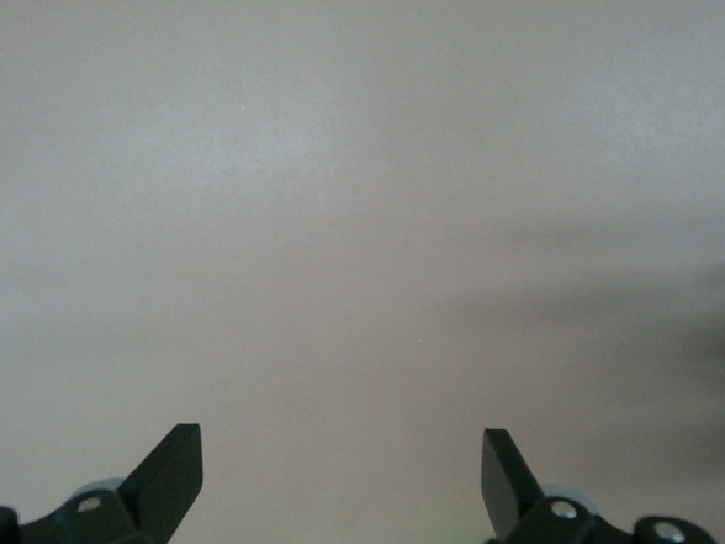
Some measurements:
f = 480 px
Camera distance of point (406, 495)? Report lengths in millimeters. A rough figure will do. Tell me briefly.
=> I'd estimate 624 millimetres.
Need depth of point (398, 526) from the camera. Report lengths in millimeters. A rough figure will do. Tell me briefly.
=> That's 634 millimetres.
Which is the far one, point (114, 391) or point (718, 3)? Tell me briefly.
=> Point (114, 391) is farther.
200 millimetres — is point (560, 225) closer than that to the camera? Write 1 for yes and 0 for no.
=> 0
